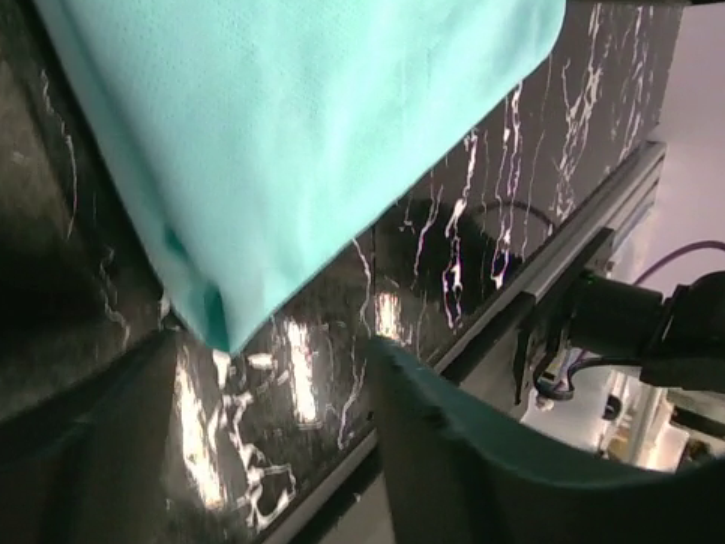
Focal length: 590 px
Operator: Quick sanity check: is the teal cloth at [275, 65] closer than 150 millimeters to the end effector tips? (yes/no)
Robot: Yes.
